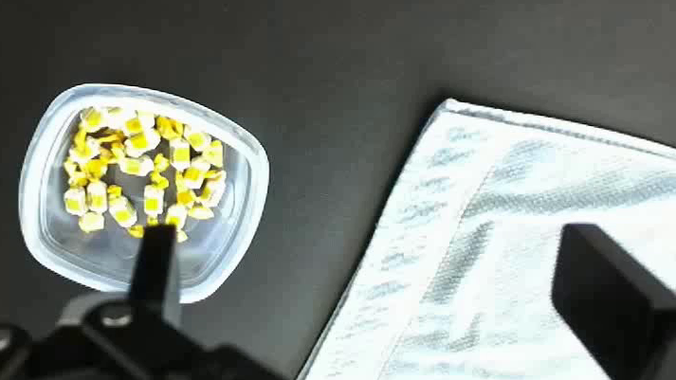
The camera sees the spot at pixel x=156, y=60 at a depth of 19.7 inches.
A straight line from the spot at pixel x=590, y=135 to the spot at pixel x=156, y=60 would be 13.4 inches long.
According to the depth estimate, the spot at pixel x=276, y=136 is 21.5 inches from the camera.
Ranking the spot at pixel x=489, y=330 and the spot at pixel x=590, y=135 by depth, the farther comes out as the spot at pixel x=489, y=330.
